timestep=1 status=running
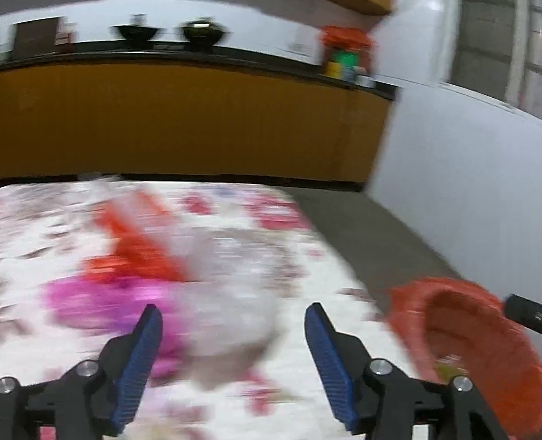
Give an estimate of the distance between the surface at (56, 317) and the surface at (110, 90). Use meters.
1.45 metres
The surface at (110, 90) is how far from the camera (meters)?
1.27 metres
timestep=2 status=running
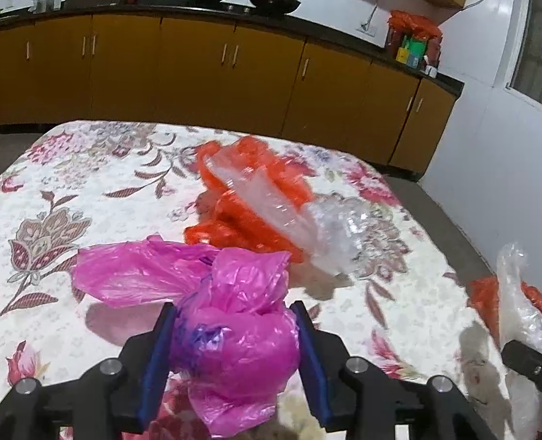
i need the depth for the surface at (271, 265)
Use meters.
0.12 metres
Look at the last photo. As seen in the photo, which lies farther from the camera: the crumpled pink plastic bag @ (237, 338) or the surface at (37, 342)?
The surface at (37, 342)
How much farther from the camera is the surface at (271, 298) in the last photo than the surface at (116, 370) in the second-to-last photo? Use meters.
0.04 metres
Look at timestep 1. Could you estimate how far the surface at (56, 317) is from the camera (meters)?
0.20 metres
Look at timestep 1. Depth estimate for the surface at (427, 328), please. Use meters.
0.39 metres
